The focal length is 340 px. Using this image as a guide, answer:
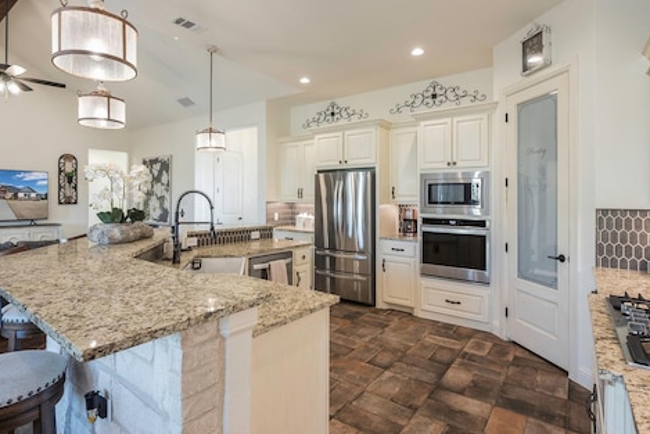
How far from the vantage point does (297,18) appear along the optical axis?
3016mm

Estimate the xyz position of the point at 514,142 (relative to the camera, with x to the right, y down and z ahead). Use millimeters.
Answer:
(1718, -696, 3232)

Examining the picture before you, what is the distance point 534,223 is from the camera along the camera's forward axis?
310cm

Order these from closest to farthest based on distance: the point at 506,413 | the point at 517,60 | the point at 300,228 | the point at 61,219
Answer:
the point at 506,413, the point at 517,60, the point at 300,228, the point at 61,219

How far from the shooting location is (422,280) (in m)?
4.05

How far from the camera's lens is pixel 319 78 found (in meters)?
4.43

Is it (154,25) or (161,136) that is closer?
(154,25)

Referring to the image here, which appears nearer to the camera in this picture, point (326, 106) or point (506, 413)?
point (506, 413)

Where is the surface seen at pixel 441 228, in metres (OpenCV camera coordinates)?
(1.26, 0.11, 3.88)

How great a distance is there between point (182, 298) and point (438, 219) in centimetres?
337

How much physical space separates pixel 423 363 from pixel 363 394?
72 centimetres

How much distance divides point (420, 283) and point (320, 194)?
5.55 feet

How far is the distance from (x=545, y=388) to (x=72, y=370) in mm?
2938

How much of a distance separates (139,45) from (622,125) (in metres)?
5.58

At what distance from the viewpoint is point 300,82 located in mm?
4623

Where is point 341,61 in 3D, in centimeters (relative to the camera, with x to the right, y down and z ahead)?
(18, -180, 391)

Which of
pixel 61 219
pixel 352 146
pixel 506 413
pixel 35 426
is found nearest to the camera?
pixel 35 426

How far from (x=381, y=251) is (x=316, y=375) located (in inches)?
116

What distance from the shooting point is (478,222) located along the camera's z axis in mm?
3684

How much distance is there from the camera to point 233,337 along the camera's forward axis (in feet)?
3.26

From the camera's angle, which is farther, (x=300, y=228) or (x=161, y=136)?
(x=161, y=136)

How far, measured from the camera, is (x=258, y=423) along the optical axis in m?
1.24

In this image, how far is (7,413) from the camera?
3.57 feet
